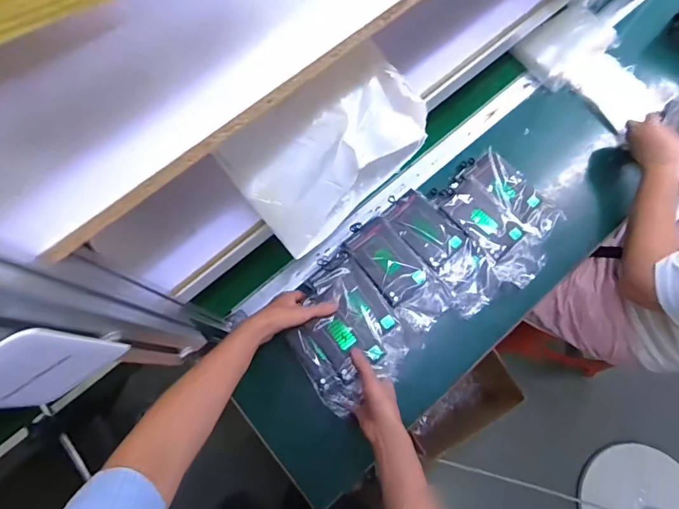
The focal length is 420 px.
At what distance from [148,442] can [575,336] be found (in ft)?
2.841

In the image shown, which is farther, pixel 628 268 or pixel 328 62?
pixel 628 268

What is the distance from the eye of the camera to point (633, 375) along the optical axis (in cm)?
164.5

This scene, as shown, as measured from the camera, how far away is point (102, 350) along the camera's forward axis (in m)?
0.283

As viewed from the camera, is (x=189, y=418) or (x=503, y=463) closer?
(x=189, y=418)

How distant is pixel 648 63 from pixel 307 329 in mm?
910

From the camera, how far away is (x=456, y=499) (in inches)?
55.77

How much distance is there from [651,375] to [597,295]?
1.087 meters

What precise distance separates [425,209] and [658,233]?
1.252 feet

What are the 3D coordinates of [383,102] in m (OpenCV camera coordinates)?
(0.047, -0.166, 0.459)

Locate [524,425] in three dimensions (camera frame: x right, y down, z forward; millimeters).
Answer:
(626, 579, 1426)

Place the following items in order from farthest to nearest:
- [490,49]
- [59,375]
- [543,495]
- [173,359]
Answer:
1. [543,495]
2. [490,49]
3. [173,359]
4. [59,375]

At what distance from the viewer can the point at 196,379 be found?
47.7 cm

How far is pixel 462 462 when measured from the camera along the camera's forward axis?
1.495 meters

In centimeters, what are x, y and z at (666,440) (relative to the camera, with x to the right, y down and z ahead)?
(119.8, 68.1, 154.6)

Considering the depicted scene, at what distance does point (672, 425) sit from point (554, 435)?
51.8 centimetres

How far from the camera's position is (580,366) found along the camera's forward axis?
4.377 feet

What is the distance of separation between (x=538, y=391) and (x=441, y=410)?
0.378m

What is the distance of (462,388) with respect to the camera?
125.9 centimetres

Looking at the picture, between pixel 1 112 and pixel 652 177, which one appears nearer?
pixel 1 112

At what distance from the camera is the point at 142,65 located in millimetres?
287

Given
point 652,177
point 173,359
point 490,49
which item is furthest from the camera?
point 652,177

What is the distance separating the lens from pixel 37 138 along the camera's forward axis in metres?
0.270
